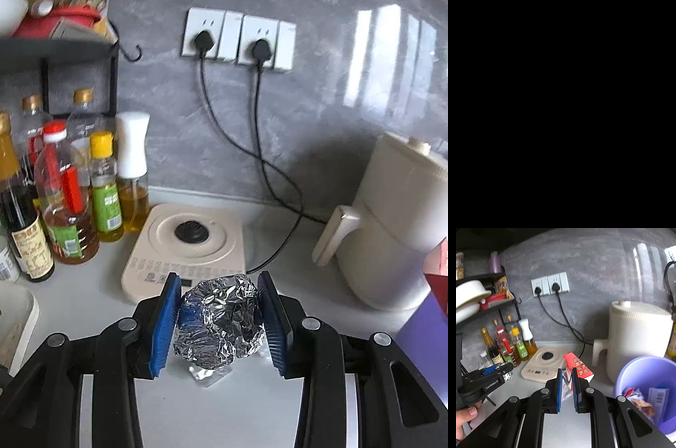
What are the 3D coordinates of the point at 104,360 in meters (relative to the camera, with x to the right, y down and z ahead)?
(-0.035, 0.041, 0.059)

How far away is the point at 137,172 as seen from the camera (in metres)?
0.37

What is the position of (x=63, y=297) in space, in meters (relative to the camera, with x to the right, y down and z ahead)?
(-0.226, 0.106, 0.282)

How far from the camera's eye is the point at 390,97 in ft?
1.12

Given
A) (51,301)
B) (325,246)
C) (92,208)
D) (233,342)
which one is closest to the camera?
(233,342)

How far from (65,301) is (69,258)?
0.07 m

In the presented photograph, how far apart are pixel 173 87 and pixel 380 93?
0.38 metres

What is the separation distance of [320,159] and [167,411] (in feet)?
1.50

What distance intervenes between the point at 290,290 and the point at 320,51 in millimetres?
396

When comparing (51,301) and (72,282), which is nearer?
(51,301)

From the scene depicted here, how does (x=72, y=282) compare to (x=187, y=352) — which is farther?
(x=72, y=282)

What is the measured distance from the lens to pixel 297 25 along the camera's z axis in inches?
11.27

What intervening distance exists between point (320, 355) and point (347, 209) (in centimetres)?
32.0

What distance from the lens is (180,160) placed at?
43.1 centimetres

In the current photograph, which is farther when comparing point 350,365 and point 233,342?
point 233,342

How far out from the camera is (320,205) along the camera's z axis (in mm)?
481

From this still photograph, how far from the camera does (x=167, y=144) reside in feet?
1.36

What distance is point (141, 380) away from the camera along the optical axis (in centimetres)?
21.9

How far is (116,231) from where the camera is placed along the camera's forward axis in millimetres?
388

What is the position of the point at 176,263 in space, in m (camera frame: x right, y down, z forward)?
(-0.067, 0.057, 0.342)

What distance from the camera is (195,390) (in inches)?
8.73

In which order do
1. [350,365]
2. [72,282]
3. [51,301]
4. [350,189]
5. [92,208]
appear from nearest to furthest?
[350,365], [51,301], [72,282], [92,208], [350,189]

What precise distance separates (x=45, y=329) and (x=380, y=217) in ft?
1.60
